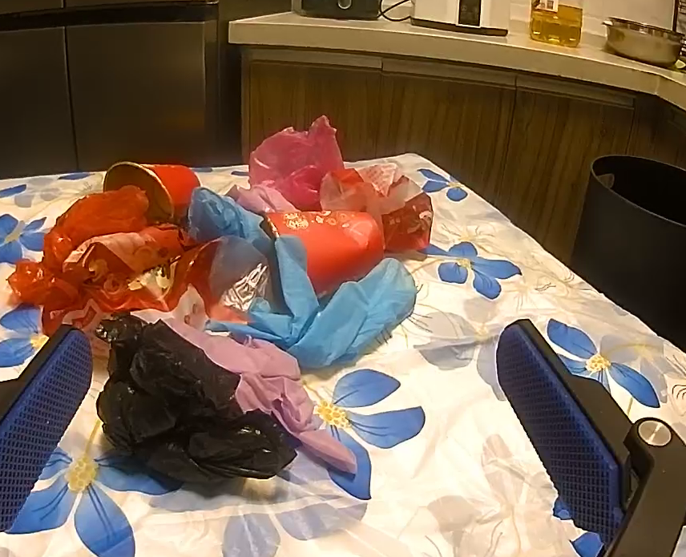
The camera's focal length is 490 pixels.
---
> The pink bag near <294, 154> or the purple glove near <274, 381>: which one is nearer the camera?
the purple glove
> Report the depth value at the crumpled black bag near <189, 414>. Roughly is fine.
21 centimeters
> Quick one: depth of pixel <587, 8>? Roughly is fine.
126 centimeters
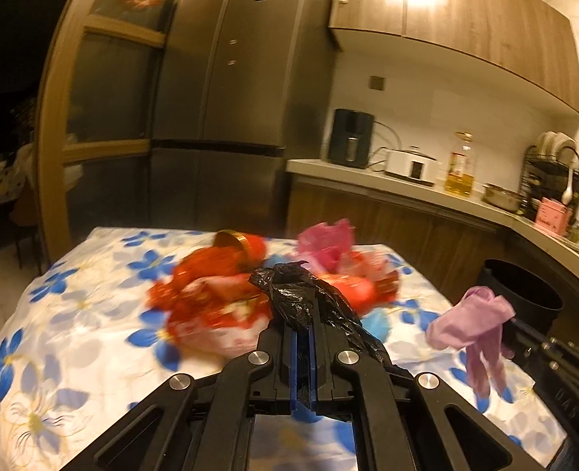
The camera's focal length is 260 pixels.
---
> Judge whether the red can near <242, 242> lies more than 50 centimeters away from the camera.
no
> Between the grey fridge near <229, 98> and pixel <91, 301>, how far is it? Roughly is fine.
89 centimeters
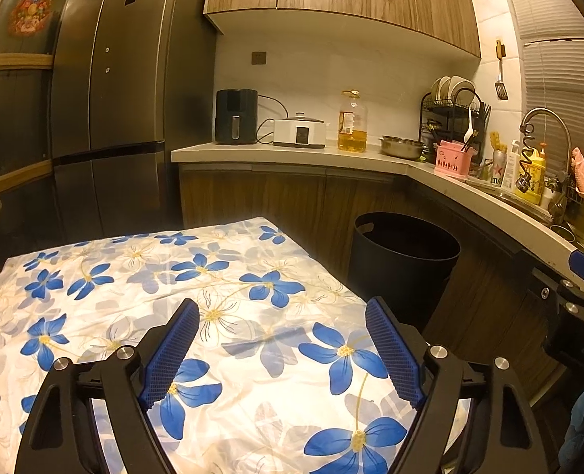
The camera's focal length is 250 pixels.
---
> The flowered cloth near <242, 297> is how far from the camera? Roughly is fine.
34 centimeters
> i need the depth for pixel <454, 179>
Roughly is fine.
72 centimeters
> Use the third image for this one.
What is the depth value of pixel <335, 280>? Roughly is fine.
44 centimeters
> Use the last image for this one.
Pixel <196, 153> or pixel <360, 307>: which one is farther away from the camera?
pixel <196, 153>
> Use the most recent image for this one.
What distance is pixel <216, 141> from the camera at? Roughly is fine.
121 centimeters
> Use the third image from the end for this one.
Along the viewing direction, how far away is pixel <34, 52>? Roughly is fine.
91 centimeters
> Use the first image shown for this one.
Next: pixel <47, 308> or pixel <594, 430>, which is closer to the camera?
pixel <594, 430>
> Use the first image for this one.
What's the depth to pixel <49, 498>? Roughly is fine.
20 centimeters
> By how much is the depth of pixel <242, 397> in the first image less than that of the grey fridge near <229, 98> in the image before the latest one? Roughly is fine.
64 centimeters
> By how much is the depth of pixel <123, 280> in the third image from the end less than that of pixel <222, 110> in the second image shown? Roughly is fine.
63 centimeters
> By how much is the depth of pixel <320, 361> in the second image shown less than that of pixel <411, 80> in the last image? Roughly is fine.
114 centimeters
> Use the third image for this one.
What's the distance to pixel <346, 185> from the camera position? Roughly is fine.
97 centimeters
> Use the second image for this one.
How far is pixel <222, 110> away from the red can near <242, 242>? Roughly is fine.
78 centimeters
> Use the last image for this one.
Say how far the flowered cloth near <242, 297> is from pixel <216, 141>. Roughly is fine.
110 centimeters
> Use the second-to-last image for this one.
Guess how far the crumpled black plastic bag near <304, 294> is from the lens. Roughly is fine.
12 centimeters
